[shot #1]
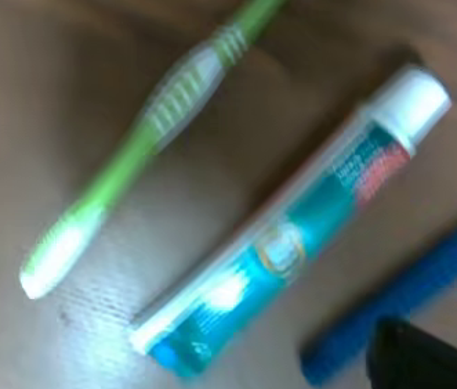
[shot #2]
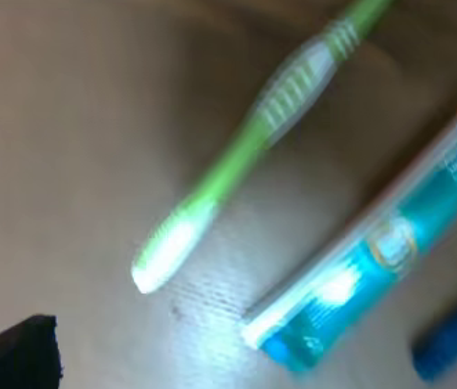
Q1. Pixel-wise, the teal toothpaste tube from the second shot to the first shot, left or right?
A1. left

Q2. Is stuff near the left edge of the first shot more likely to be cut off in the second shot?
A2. no

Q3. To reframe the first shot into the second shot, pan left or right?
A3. left

